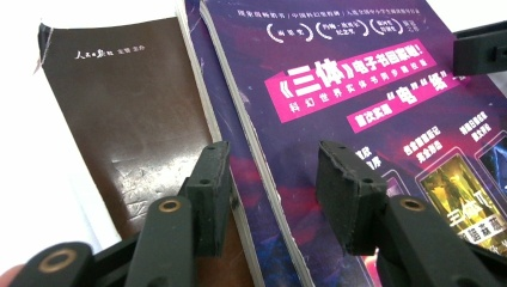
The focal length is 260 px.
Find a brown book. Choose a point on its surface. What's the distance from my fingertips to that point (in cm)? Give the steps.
Where the fingertips would meet: at (275, 160), depth ~ 11.4 cm
Brown book: at (126, 120), depth ~ 11.7 cm
Ahead = object depth - fingertip depth = 11.7 - 11.4 = 0.3 cm
Right of the fingertips ~ -6.7 cm
Down from the fingertips ~ -1.8 cm
Total distance = sqrt(ahead**2 + right**2 + down**2) = sqrt(0.3**2 + (-6.7)**2 + (-1.8)**2) = 6.9 cm
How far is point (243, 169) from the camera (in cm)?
10.7
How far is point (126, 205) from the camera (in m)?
0.101
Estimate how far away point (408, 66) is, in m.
0.173
